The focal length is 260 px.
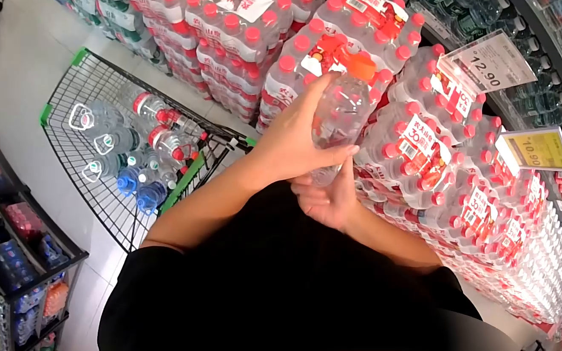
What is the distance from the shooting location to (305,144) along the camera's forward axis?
30.4 cm

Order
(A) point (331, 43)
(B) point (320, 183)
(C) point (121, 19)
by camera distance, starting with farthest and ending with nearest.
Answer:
(C) point (121, 19) > (A) point (331, 43) > (B) point (320, 183)

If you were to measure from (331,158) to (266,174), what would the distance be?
7.9 cm

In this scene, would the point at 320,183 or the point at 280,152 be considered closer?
the point at 280,152

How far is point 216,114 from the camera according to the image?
142.9 cm

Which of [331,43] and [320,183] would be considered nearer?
[320,183]

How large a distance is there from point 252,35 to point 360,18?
0.244 m

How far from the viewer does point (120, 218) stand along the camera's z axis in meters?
0.765

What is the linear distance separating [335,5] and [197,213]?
19.52 inches

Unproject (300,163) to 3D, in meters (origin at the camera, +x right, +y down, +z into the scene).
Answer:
(0.022, -0.013, 0.307)

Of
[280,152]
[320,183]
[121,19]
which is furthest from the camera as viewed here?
[121,19]

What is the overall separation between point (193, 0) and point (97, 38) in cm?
170.7

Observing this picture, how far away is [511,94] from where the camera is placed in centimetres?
54.3

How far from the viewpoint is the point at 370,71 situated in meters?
0.272

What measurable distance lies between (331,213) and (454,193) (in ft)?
1.411

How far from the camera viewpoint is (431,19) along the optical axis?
0.508m

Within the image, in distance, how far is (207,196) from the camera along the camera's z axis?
335 millimetres

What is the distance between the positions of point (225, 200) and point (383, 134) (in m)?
0.402

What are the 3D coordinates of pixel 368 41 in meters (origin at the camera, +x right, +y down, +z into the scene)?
(0.216, -0.319, 0.547)

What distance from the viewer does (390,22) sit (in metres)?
0.471

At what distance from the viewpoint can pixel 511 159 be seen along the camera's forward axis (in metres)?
0.548

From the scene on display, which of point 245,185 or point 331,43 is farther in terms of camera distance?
point 331,43

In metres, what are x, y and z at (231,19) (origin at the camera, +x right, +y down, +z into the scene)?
(-0.111, -0.355, 0.510)
